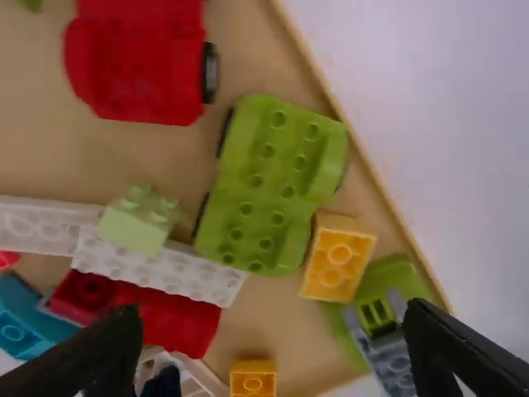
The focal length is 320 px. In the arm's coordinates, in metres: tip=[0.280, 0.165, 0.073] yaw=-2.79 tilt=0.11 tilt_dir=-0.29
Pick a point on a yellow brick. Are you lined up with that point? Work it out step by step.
Yellow brick: at (337, 258)
Where the gripper would land: (285, 211)
Offset right in the image ~ 0.028 m
Offset up in the image ~ -0.031 m
Image right, in the arm's axes = (cos(yaw), sin(yaw)) = (cos(-2.79), sin(-2.79)) = (-0.939, -0.344)
Image up, in the arm's axes = (-sin(yaw), cos(yaw)) = (0.344, -0.939)
Move = offset right * image right + offset up * image up = 0.028 * (-0.939, -0.344) + (-0.031) * (0.344, -0.939) = (-0.037, 0.019) m
New position = tip + move = (0.280, 0.165) + (-0.037, 0.019) = (0.243, 0.184) m
Distance to move = sqrt((-0.037)**2 + 0.019**2) = 0.042 m
Lined up (within 0.02 m)? 0.042 >= 0.02, so no
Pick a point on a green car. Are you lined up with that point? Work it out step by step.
Green car: at (265, 189)
Where the gripper would land: (285, 211)
Offset right in the image ~ -0.010 m
Offset up in the image ~ 0.012 m
Image right, in the arm's axes = (cos(yaw), sin(yaw)) = (cos(-2.79), sin(-2.79)) = (-0.939, -0.344)
Image up, in the arm's axes = (-sin(yaw), cos(yaw)) = (0.344, -0.939)
Move = offset right * image right + offset up * image up = -0.010 * (-0.939, -0.344) + 0.012 * (0.344, -0.939) = (0.014, -0.008) m
New position = tip + move = (0.280, 0.165) + (0.014, -0.008) = (0.294, 0.157) m
Distance to move = sqrt(0.014**2 + (-0.008)**2) = 0.016 m
Lined up (within 0.02 m)? 0.016 < 0.02, so yes
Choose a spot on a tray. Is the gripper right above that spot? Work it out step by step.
Tray: at (290, 328)
Where the gripper would land: (285, 211)
Offset right in the image ~ 0.003 m
Offset up in the image ~ -0.106 m
Image right, in the arm's axes = (cos(yaw), sin(yaw)) = (cos(-2.79), sin(-2.79)) = (-0.939, -0.344)
Image up, in the arm's axes = (-sin(yaw), cos(yaw)) = (0.344, -0.939)
Move = offset right * image right + offset up * image up = 0.003 * (-0.939, -0.344) + (-0.106) * (0.344, -0.939) = (-0.039, 0.099) m
New position = tip + move = (0.280, 0.165) + (-0.039, 0.099) = (0.241, 0.264) m
Distance to move = sqrt((-0.039)**2 + 0.099**2) = 0.106 m
Lined up (within 0.02 m)? 0.106 >= 0.02, so no
